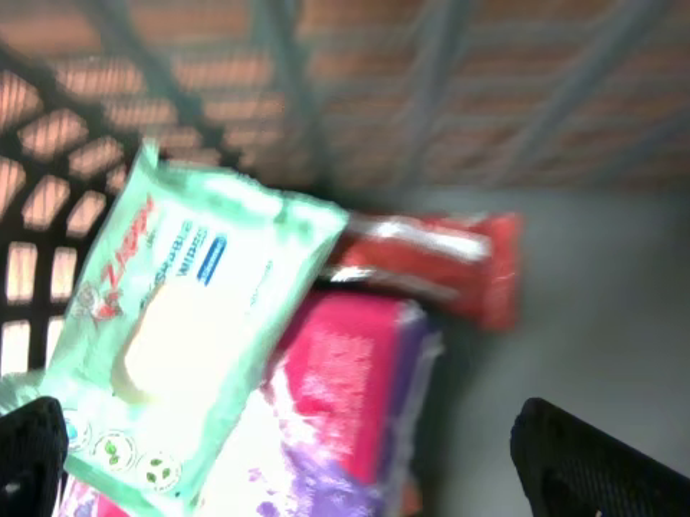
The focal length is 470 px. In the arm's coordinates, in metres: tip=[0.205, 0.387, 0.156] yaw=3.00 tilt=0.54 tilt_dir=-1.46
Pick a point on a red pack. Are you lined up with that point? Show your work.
Red pack: pixel (443, 266)
Where the gripper would land: (324, 345)
Offset right in the picture ≈ 0.054 m
Offset up in the picture ≈ 0.039 m
Picture right, in the arm's axes = (cos(yaw), sin(yaw)) = (cos(3.00), sin(3.00)) = (-0.990, 0.141)
Picture up, in the arm's axes = (-sin(yaw), cos(yaw)) = (-0.141, -0.990)
Move = offset right · picture right + offset up · picture up = 0.054 · (-0.990, 0.141) + 0.039 · (-0.141, -0.990) = (-0.059, -0.031) m
New position = tip + move = (0.205, 0.387) + (-0.059, -0.031) = (0.146, 0.356) m
Distance to move = √((-0.059)² + (-0.031)²) = 0.067 m
Lined up (within 0.02 m)? 0.067 ≥ 0.02, so no
